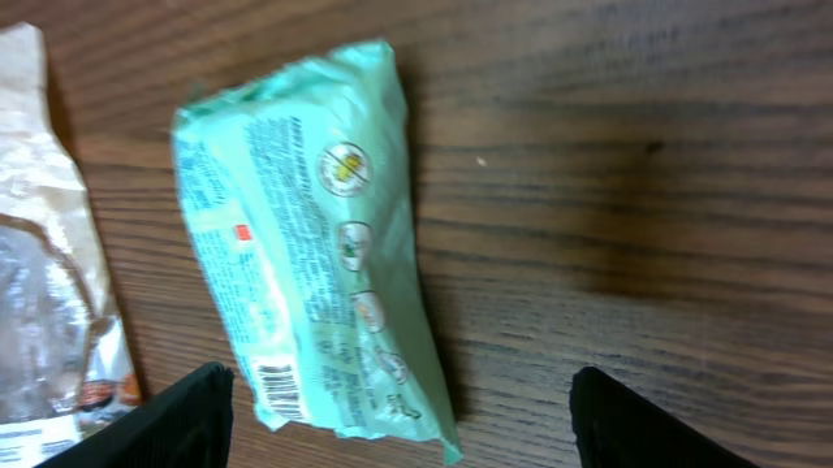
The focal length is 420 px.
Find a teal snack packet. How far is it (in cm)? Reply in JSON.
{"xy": [290, 154], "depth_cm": 10.5}
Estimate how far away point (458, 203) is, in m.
0.125
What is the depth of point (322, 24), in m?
0.128
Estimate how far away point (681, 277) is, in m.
0.108
